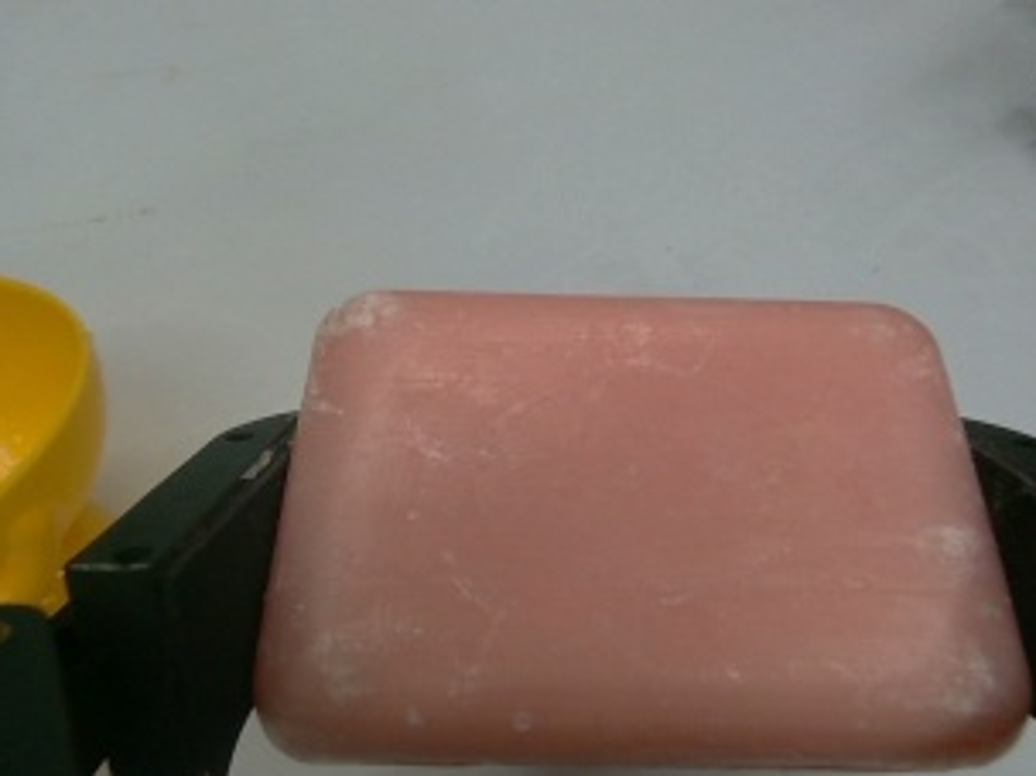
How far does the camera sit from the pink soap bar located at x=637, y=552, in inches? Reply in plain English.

The pink soap bar located at x=637, y=552 sits 2.9 in from the camera.

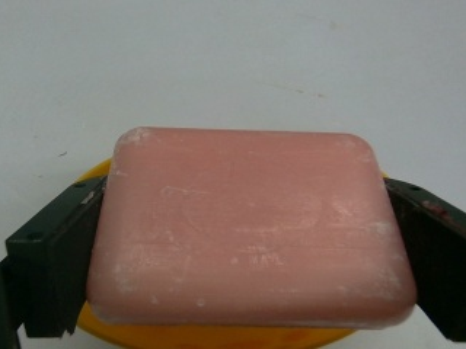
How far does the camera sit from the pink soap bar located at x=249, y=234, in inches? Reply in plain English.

The pink soap bar located at x=249, y=234 sits 2.9 in from the camera.

